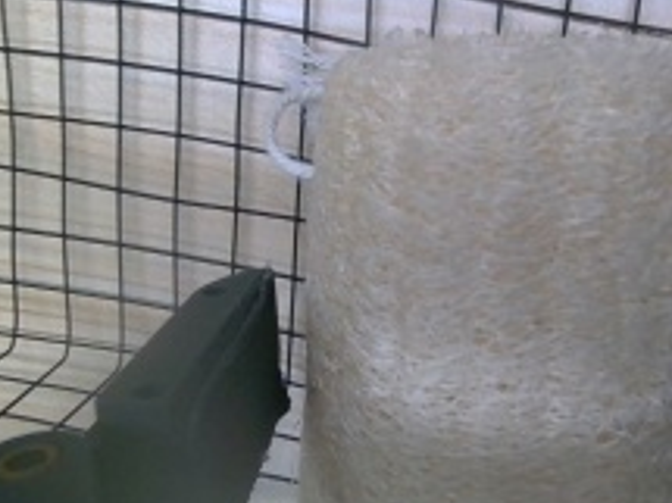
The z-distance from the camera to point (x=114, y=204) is 15.9 cm.
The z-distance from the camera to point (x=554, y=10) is 12.3 cm.
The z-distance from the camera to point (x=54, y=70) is 15.5 cm.
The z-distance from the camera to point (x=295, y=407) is 16.1 cm.
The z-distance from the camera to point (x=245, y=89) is 14.4 cm.
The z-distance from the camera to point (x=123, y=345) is 16.8 cm.
